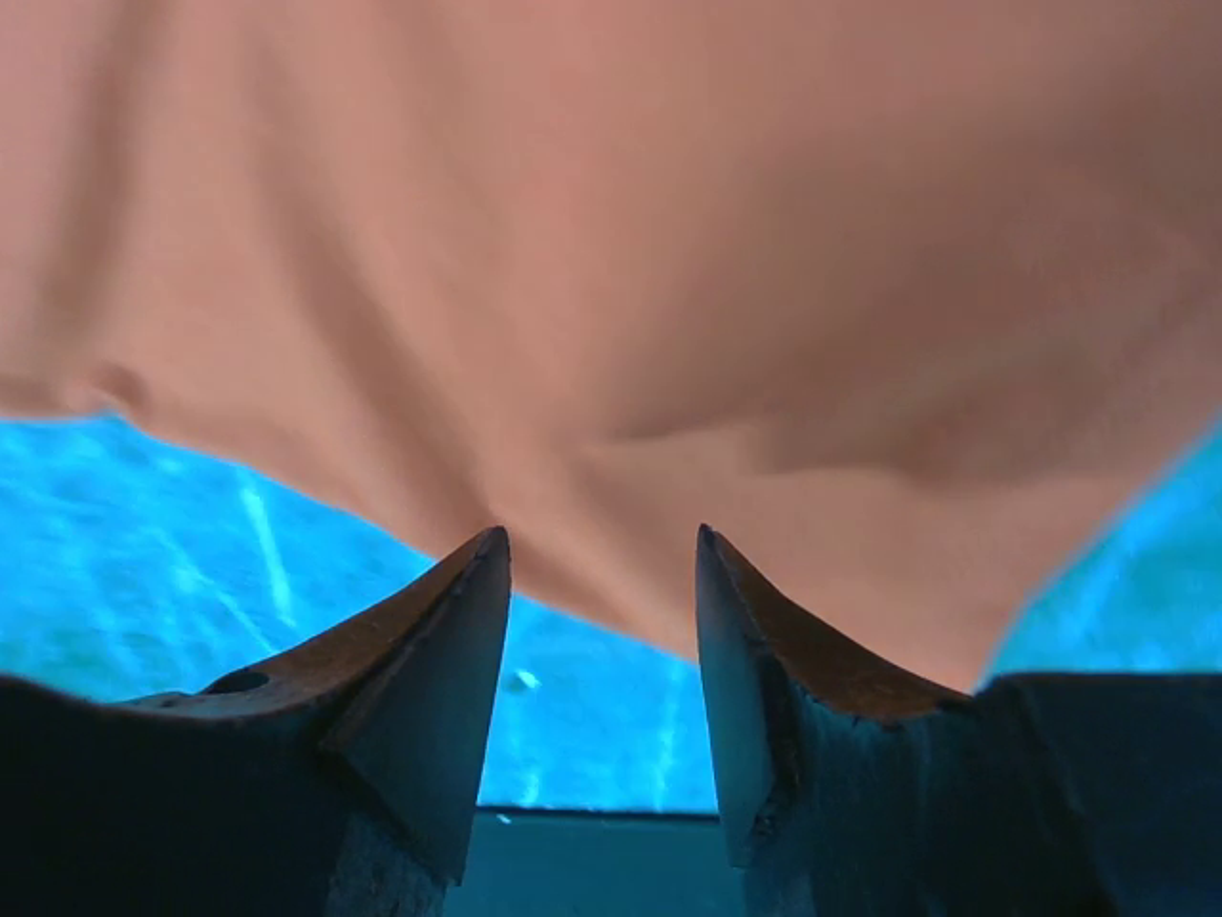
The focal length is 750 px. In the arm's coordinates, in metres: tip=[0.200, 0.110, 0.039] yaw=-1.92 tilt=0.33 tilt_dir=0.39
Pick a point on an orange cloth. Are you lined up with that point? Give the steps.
Orange cloth: at (837, 281)
Where the gripper would land: (632, 465)
Offset right in the image ~ 0.038 m
Offset up in the image ~ 0.048 m
Image right, in the arm's axes = (cos(yaw), sin(yaw)) = (cos(-1.92), sin(-1.92)) = (-0.342, -0.940)
Image up, in the arm's axes = (-sin(yaw), cos(yaw)) = (0.940, -0.342)
Move = offset right * image right + offset up * image up = 0.038 * (-0.342, -0.940) + 0.048 * (0.940, -0.342) = (0.032, -0.052) m
New position = tip + move = (0.200, 0.110) + (0.032, -0.052) = (0.232, 0.058) m
Distance to move = sqrt(0.032**2 + (-0.052)**2) = 0.061 m
Lined up (within 0.02 m)? 0.061 >= 0.02, so no
